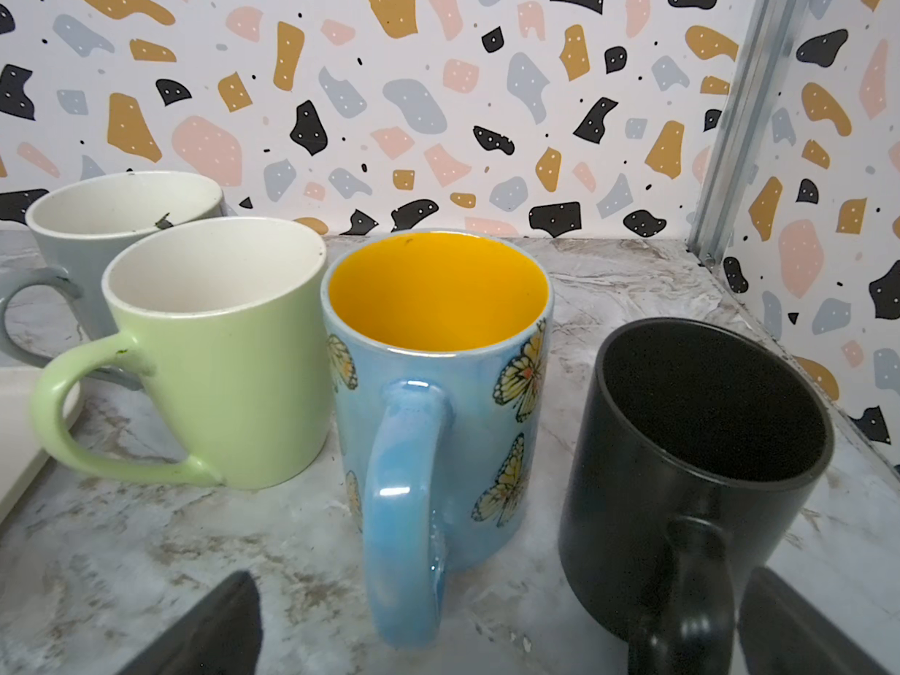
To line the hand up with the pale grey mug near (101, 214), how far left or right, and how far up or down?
left by 0.217 meters; up by 0.016 meters

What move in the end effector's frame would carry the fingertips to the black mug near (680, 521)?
right by 0.053 meters; down by 0.031 meters; forward by 0.046 meters

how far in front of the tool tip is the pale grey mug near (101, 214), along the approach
0.193 meters

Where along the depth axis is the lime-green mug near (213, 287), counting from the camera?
0.225 meters

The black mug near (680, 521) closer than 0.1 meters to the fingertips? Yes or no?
yes

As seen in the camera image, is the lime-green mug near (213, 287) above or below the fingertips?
above

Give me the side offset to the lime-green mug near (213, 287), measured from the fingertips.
left by 0.134 meters

